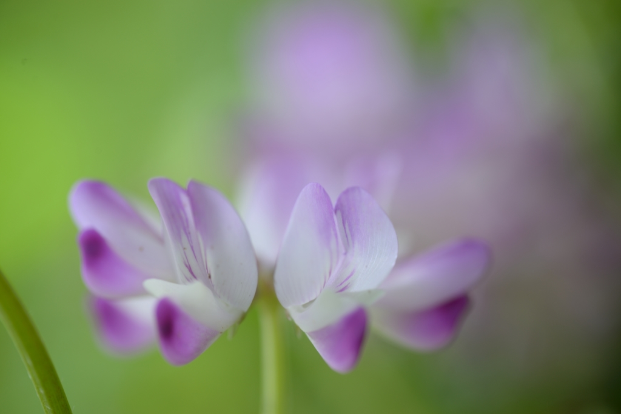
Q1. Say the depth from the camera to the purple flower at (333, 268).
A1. about 4.9 centimetres

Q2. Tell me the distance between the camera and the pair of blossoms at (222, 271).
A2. about 4.8 centimetres

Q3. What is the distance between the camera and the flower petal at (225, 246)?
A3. about 4.8 centimetres

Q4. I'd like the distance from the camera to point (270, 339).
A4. about 5.6 centimetres

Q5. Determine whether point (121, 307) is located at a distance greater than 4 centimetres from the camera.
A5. yes

